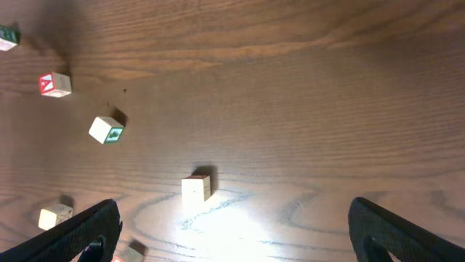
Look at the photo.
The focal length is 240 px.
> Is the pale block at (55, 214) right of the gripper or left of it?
Left
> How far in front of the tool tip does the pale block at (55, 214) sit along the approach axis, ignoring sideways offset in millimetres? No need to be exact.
201 mm
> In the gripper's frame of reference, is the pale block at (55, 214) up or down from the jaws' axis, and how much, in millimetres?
Down 198 mm
